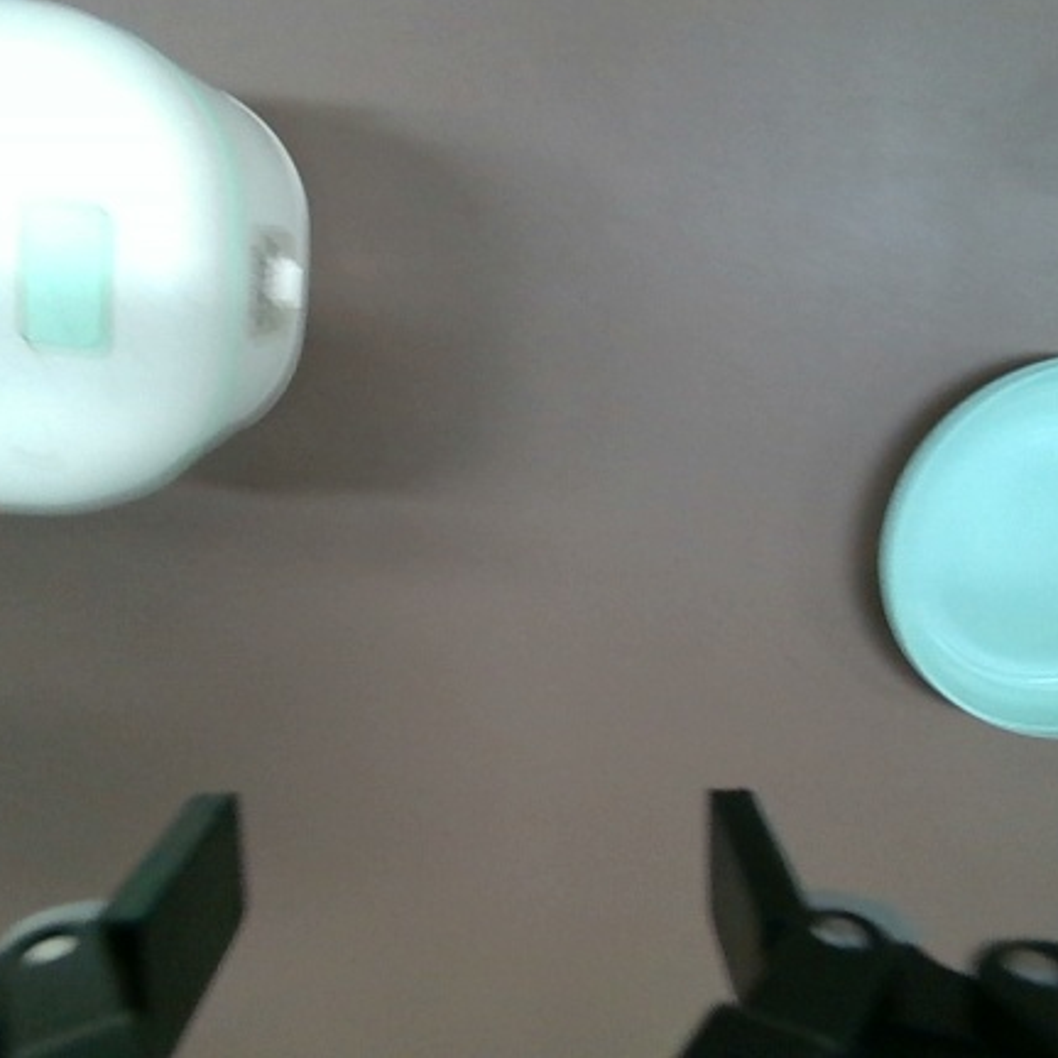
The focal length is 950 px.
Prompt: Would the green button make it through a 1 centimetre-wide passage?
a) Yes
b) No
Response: b

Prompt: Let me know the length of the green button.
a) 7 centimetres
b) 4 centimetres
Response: b

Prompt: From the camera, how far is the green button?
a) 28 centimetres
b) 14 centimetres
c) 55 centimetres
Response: a

